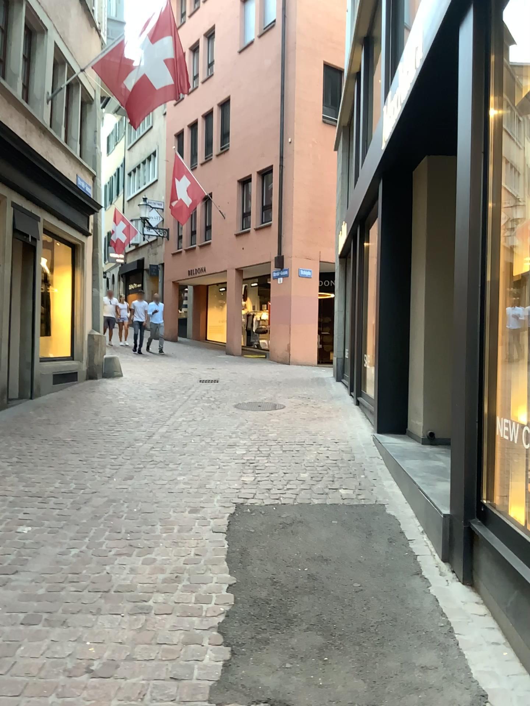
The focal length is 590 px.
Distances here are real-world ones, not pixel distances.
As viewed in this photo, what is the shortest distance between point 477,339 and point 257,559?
5.15 ft

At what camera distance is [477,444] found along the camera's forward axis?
2783 millimetres

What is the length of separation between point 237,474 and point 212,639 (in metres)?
2.32

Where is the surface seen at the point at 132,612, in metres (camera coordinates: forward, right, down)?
(2.49, -0.56, 1.13)

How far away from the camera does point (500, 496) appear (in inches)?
107

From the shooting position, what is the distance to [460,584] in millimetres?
2711

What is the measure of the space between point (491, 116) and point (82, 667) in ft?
9.62

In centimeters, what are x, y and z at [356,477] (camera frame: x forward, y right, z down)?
(453, 71, 102)

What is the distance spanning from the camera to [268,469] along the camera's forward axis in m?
4.75

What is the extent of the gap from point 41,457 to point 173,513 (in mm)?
1806

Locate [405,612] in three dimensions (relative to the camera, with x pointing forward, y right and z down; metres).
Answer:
(2.49, 0.60, 1.13)

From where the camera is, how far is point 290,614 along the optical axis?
97.1 inches

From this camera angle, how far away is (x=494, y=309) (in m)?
2.77

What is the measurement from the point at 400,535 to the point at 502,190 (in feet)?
6.37

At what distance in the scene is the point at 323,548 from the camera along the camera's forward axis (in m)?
3.17

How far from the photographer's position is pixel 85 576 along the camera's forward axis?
9.27ft

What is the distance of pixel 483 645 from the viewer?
2240mm
